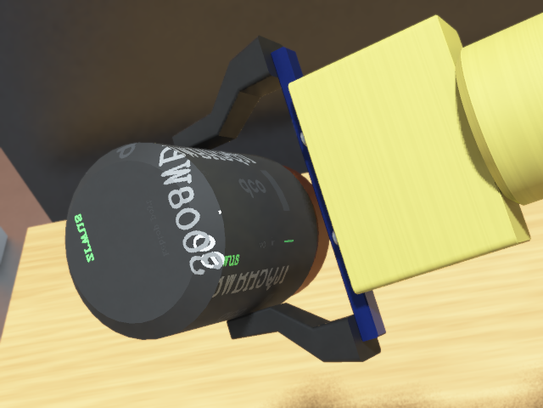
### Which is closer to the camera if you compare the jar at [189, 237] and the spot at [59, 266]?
The closer one is the jar at [189, 237].

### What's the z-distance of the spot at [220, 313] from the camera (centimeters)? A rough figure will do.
About 25 cm from the camera.

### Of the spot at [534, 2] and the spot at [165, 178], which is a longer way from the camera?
That would be the spot at [534, 2].

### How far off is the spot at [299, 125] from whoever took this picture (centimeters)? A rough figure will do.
Estimated at 26 cm.

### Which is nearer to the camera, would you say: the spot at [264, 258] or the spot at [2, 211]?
Looks like the spot at [264, 258].

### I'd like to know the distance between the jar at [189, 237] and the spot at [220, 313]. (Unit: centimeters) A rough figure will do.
It's about 3 cm.

